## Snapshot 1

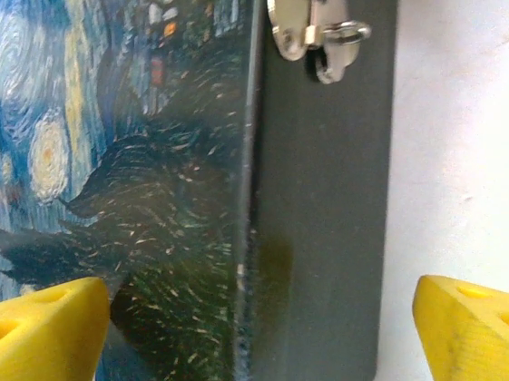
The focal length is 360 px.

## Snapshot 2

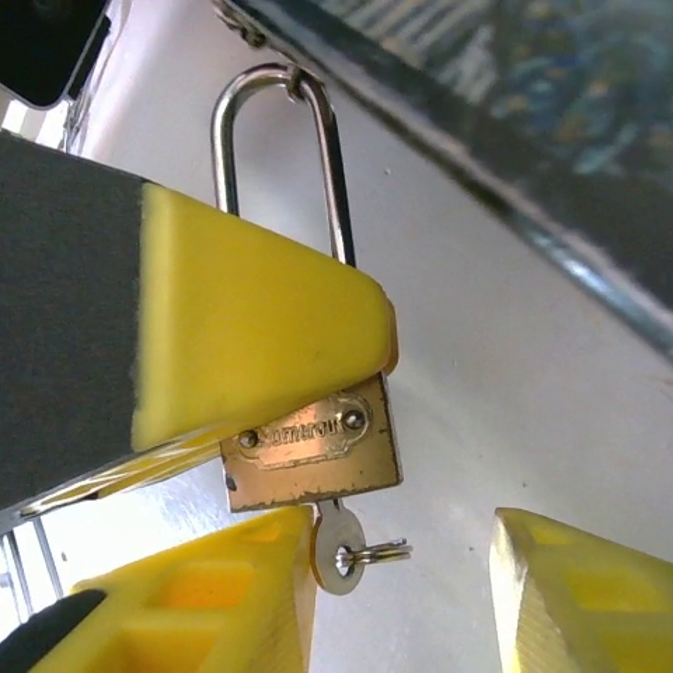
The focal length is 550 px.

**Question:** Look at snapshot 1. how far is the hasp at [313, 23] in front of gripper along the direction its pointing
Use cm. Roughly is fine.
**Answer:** 2 cm.

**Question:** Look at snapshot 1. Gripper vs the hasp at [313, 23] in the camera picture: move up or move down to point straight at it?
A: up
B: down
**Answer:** A

